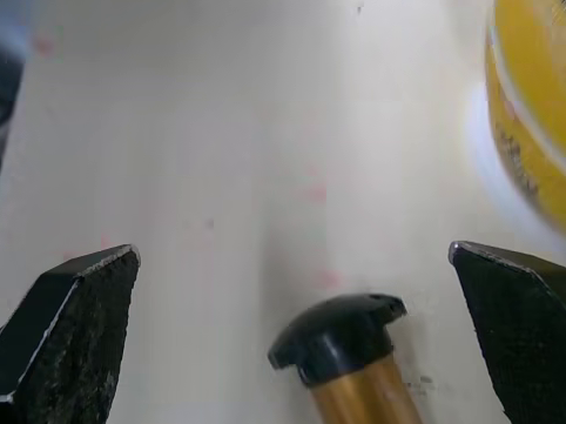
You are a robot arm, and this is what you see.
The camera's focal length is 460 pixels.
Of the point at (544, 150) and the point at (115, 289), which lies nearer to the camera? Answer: point at (115, 289)
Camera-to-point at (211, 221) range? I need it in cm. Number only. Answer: 17.6
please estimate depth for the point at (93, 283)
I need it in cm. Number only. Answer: 7.3
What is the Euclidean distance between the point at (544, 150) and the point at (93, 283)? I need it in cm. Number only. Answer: 15.1
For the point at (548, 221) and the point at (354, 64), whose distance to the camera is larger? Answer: point at (354, 64)
